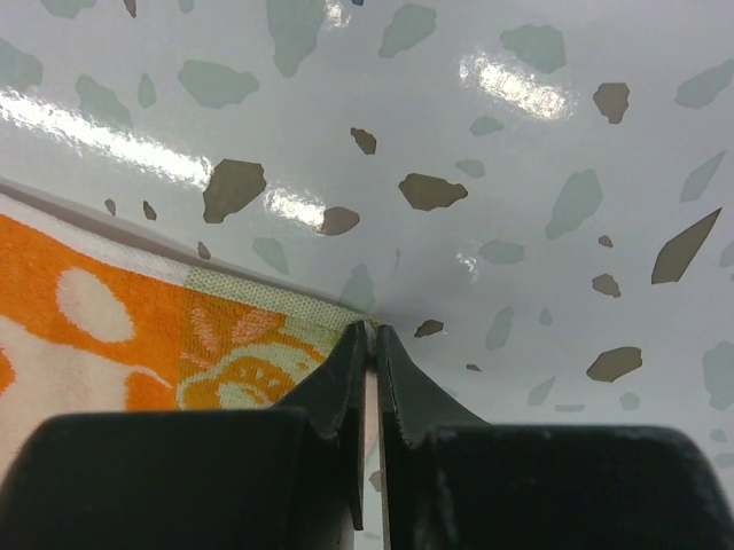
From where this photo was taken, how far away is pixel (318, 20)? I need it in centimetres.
About 11.1 centimetres.
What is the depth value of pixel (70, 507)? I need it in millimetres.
About 30 millimetres.
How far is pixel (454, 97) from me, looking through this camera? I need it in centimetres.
About 11.8 centimetres.
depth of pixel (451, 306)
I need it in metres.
About 0.148 metres.
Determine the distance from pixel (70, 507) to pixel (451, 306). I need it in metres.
About 0.127 metres.
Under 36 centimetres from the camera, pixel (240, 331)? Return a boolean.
True
